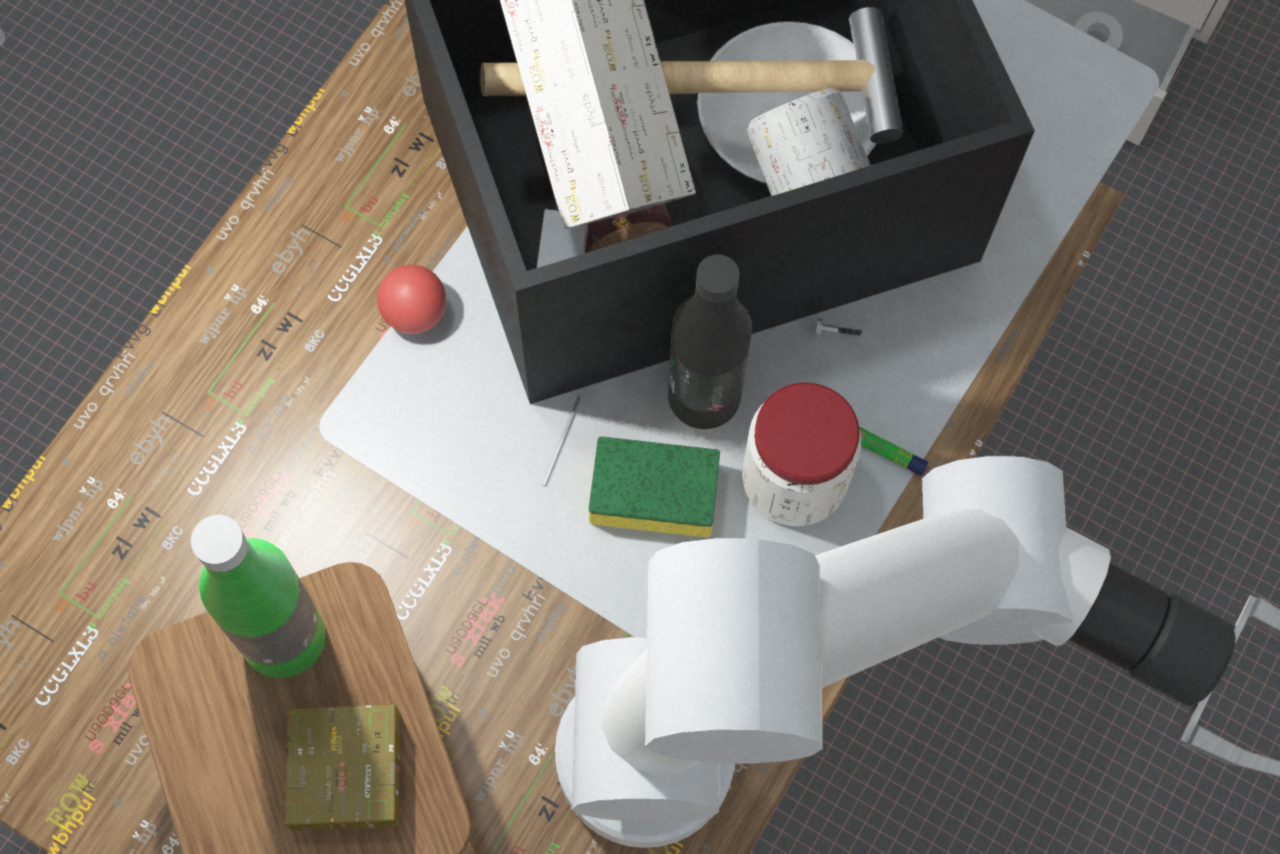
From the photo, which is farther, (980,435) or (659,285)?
(980,435)

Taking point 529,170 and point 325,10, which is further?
point 325,10

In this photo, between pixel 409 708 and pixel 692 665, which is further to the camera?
pixel 409 708

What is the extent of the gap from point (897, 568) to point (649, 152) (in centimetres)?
40.3

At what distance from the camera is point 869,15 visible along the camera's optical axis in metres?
1.520

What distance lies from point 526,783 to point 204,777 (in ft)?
0.832

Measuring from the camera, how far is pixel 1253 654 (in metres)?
2.232

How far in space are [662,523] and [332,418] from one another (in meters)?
0.286

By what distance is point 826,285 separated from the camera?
150.3 centimetres

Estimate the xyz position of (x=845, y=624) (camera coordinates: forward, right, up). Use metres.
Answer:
(1.127, 0.125, -0.120)

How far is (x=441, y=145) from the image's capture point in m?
1.578

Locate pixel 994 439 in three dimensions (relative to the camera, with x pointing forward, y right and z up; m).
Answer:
(2.327, 0.443, -0.016)

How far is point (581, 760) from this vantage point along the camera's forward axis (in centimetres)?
129.3

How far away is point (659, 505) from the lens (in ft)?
4.774

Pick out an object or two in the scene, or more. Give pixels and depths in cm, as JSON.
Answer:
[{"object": "hammer", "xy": [774, 76], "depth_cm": 148.7}]

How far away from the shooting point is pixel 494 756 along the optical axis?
4.659ft

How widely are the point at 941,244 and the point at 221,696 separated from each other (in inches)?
26.21

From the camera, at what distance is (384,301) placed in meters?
1.502
